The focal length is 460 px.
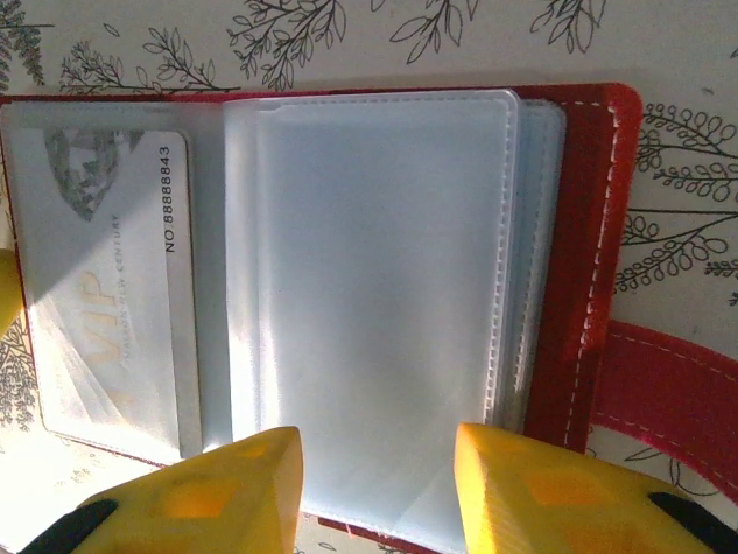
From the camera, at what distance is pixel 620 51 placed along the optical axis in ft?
0.254

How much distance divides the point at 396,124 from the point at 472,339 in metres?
0.042

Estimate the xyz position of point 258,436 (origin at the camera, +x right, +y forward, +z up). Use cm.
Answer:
(-2.1, 8.5, -3.0)

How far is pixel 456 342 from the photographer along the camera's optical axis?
8.7 centimetres

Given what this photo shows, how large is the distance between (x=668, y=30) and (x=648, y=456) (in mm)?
77

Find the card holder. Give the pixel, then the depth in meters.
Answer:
(581,230), 0.079 meters

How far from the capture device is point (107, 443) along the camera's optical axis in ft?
0.439

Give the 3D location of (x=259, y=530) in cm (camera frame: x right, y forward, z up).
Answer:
(-1.5, 6.3, -3.5)

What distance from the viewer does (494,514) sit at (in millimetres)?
68

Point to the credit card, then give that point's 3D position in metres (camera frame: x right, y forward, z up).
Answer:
[103, 288], at (-0.071, 0.121, -0.003)

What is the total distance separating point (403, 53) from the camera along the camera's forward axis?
0.091 m

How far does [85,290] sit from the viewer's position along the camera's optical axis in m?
0.123

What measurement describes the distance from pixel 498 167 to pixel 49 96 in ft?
0.421

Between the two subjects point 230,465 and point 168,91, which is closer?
point 230,465

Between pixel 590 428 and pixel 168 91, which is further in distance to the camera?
pixel 168 91

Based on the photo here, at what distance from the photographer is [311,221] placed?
0.303ft

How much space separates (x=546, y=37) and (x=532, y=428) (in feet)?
0.244

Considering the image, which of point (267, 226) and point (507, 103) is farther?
point (267, 226)

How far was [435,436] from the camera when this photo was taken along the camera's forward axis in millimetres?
92
